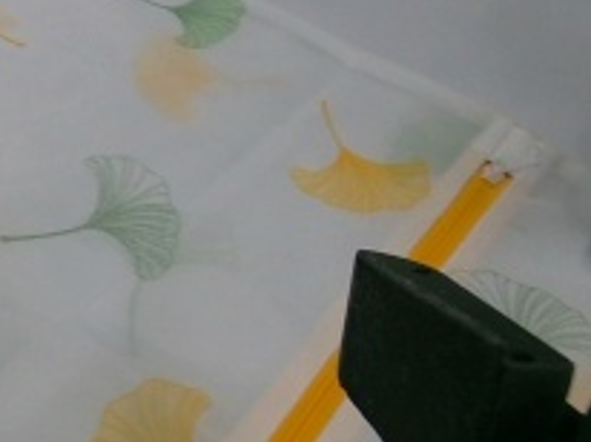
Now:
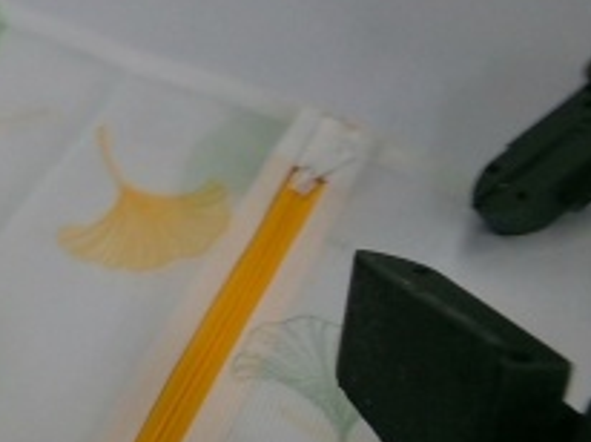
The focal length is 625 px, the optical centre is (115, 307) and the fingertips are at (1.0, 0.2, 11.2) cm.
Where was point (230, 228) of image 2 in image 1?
[430, 196]
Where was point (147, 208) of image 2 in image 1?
[362, 168]
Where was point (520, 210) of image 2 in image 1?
out of view
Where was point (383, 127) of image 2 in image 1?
[560, 144]
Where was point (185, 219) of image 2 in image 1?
[392, 182]
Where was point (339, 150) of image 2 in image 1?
[527, 155]
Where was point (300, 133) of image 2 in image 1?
[494, 135]
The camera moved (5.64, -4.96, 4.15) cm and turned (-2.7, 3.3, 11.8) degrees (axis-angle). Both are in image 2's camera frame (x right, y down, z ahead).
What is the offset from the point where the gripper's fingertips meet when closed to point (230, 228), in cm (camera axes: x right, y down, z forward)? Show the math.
Same point in image 1: (430, 196)
Lens distortion: small
Corrected for the turn = (430, 196) rotated by (2.7, -3.3, -11.8) degrees = (358, 111)
Disparity in x = 358 - 230 = 128 px
Pixels from centre = 358 - 115 = 243 px
Depth = (focal length × move right - pixels from centre × move ahead) / disparity = (625 × 5.64 - 243 × 4.15) / 128 = (3525 - 1008.45) / 128 = 2516.55 / 128 = 19.7 cm
Right of the camera = (x - centre x) × depth / focal length = (230 - 115) × 19.7 / 625 = 3.6 cm
Down from the camera = (y - centre y) × depth / focal length = (228 - 307) × 19.7 / 625 = -2.5 cm
Offset = (right, down, depth) - fingertips = (3.6, -2.5, 19.7) - (1.0, 0.2, 11.2) = (2.6, -2.7, 8.5) cm
Between the fingers? no
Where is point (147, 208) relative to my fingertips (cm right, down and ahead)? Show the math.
Same point in image 1: (362, 168)
Lens distortion: small
Corrected for the turn = (362, 168) rotated by (2.7, -3.3, -11.8) degrees = (288, 96)
Disparity in x = 288 - 147 = 141 px
Pixels from centre = 288 - 115 = 173 px
Depth = (focal length × move right - pixels from centre × move ahead) / disparity = (625 × 5.64 - 173 × 4.15) / 141 = (3525 - 717.95) / 141 = 2807.05 / 141 = 19.9 cm
Right of the camera = (x - centre x) × depth / focal length = (147 - 115) × 19.9 / 625 = 1.0 cm
Down from the camera = (y - centre y) × depth / focal length = (208 - 307) × 19.9 / 625 = -3.2 cm
Offset = (right, down, depth) - fingertips = (1.0, -3.2, 19.9) - (1.0, 0.2, 11.2) = (0.0, -3.4, 8.7) cm
Between the fingers? no
